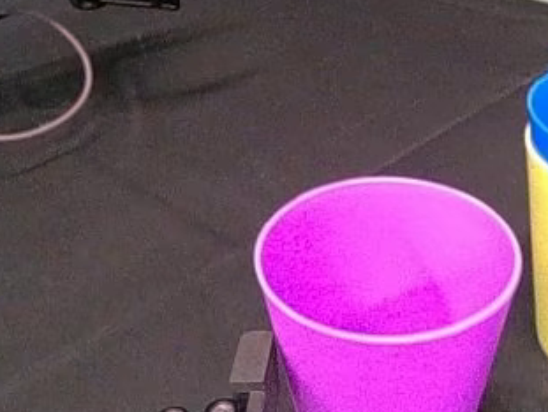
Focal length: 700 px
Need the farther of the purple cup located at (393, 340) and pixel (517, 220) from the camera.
pixel (517, 220)
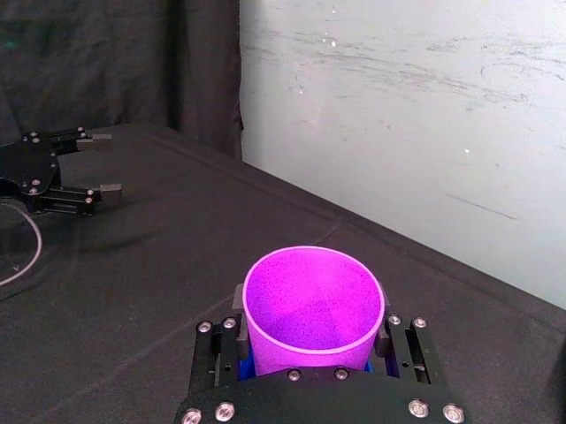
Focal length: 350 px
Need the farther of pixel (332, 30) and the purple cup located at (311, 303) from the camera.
pixel (332, 30)
